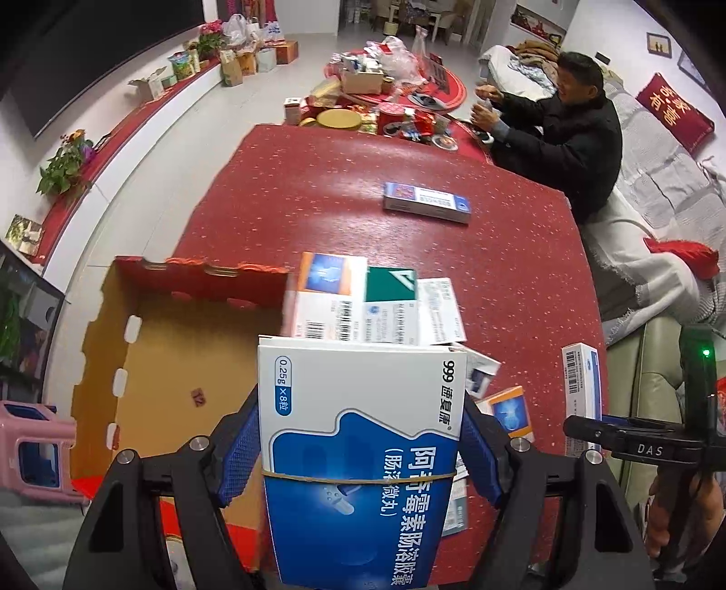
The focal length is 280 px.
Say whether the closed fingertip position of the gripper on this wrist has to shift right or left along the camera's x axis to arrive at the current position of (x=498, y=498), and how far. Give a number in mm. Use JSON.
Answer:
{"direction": "right", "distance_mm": 39}

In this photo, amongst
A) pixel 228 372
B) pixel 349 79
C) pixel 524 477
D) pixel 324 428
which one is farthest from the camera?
pixel 349 79

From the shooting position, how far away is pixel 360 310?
31.7 cm

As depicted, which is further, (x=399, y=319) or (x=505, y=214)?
(x=505, y=214)

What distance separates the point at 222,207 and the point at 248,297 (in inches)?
8.05

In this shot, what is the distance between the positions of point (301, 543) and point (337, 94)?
1.159 metres

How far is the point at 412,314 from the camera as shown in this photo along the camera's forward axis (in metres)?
0.305

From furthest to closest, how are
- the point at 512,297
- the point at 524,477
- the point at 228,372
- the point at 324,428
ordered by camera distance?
1. the point at 512,297
2. the point at 228,372
3. the point at 324,428
4. the point at 524,477

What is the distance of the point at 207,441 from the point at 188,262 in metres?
0.241

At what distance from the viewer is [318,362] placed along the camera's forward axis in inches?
3.61

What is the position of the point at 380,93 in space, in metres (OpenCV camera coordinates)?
(0.083, -0.833, 0.814)

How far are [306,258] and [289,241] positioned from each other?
0.065m

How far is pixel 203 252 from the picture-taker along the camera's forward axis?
0.365m

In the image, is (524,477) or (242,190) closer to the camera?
(524,477)

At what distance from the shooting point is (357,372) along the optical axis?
3.60 inches

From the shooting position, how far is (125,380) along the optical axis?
27.4 centimetres

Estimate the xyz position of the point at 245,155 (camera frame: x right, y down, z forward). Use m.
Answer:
(-0.225, -0.311, 0.456)

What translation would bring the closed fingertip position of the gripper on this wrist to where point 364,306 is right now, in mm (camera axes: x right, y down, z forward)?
(6, -43, 188)

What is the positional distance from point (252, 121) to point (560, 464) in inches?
78.12

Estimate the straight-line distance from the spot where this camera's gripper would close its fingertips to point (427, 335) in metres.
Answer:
0.211

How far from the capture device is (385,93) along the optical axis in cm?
82.0

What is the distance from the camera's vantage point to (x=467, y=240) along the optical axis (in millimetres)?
411

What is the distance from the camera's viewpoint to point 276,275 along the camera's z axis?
0.862ft

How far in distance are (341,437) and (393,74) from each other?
1.216 m

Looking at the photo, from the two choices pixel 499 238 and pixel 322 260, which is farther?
pixel 499 238

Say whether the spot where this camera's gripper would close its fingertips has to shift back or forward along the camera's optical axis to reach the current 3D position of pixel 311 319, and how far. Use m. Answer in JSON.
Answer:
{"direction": "forward", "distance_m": 0.179}

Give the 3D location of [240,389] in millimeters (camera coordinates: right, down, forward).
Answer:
(-138, 88, 295)
